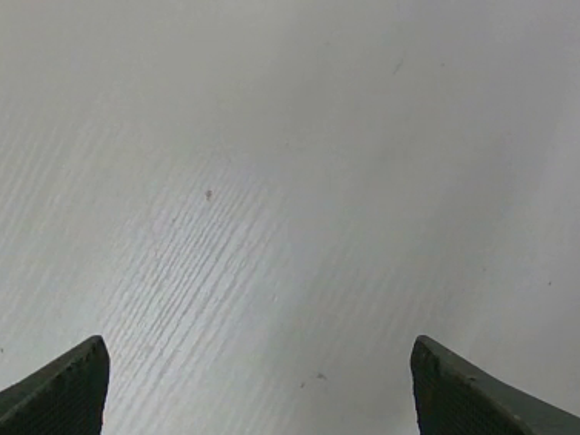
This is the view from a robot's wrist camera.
**Question:** how far away is the spot at (433, 6) from the camera in this shot
In centimeters, please. Digits only.
**Answer:** 23.6

**Question:** Depth of the spot at (142, 56) from the viewer (centimeters)? Digits only.
**Answer:** 25.0

**Question:** Estimate depth: the spot at (385, 16). In centimeters, please. Digits only.
**Answer:** 23.8

